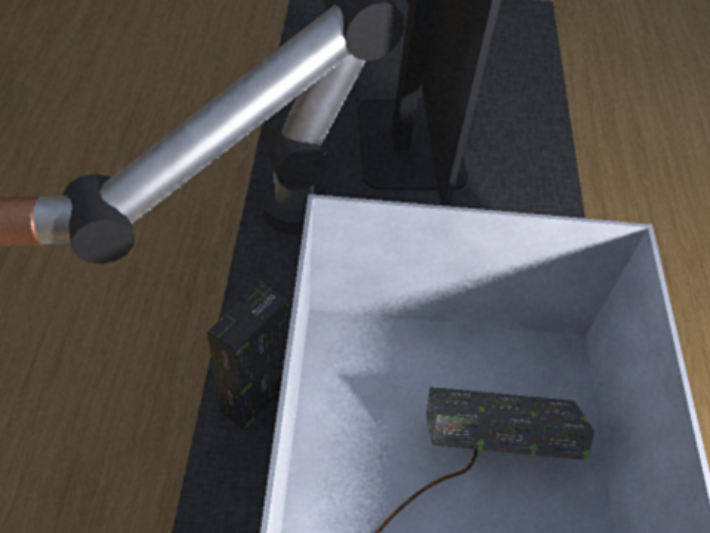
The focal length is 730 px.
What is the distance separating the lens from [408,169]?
1.224 metres

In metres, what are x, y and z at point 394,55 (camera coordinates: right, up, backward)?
(0.072, 0.396, -1.440)

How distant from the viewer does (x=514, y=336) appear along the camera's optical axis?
1028 millimetres

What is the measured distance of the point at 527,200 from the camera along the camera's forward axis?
1210 mm

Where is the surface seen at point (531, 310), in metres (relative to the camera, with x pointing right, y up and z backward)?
(0.238, -0.060, -1.004)

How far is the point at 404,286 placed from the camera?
98.2 cm

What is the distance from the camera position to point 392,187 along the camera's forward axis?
1.198 m

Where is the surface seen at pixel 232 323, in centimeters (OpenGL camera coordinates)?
(-13.3, -6.2, -79.2)

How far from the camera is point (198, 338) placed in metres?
1.719

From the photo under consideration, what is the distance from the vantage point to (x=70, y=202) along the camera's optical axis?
35.02 inches

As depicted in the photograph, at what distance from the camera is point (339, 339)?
100.4 centimetres

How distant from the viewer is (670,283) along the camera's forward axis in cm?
193.2
